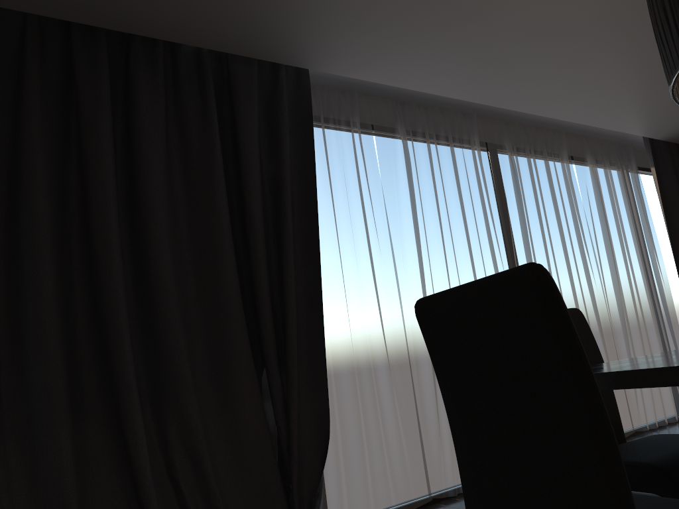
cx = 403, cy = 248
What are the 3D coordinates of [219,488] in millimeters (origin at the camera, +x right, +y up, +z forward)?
(-838, -1090, 2655)

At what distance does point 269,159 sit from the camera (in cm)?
328

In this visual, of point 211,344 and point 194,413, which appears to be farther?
point 211,344

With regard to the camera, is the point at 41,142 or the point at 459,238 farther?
the point at 459,238

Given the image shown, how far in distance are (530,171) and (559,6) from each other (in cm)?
196

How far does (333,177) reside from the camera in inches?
146

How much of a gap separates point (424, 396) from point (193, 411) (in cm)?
152

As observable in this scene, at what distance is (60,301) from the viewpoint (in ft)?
7.91

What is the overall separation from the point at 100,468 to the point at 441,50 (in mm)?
2594

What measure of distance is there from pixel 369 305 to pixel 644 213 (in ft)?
11.1

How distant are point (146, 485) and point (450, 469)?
6.25 feet

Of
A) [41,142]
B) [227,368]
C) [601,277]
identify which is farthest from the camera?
[601,277]

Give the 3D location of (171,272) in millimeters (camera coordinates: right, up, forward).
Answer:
(-1090, -110, 2736)

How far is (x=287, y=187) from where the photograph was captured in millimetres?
3201

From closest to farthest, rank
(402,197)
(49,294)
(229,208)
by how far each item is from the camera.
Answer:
1. (49,294)
2. (229,208)
3. (402,197)

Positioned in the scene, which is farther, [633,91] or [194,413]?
[633,91]

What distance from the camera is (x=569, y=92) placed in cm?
400

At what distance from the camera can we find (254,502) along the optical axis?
9.09 ft

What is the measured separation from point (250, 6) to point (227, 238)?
110 centimetres

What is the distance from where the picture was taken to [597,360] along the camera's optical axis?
7.07 ft

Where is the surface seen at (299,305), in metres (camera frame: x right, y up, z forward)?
(-0.57, -0.31, 3.20)

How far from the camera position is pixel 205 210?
2931 mm

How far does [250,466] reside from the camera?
9.15ft
